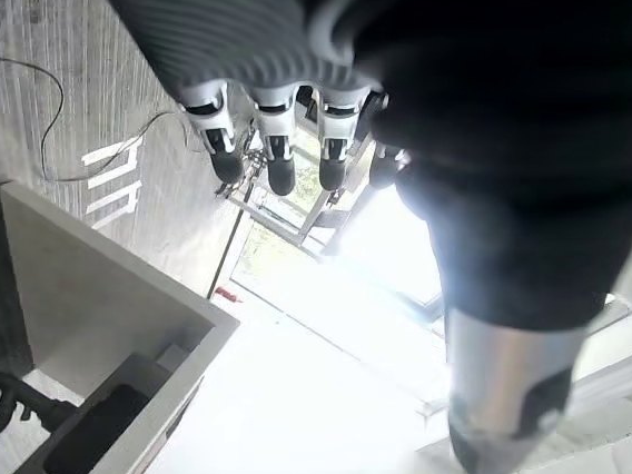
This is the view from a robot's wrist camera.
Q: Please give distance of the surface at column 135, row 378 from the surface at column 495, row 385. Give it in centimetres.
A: About 90.8 cm
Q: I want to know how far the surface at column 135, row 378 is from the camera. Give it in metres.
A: About 0.796 m
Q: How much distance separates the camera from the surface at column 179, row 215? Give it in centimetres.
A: About 218.0 cm
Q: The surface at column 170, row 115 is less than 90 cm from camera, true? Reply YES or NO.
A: NO
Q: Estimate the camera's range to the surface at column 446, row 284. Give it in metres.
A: About 0.069 m
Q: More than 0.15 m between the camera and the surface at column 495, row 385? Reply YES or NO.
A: NO
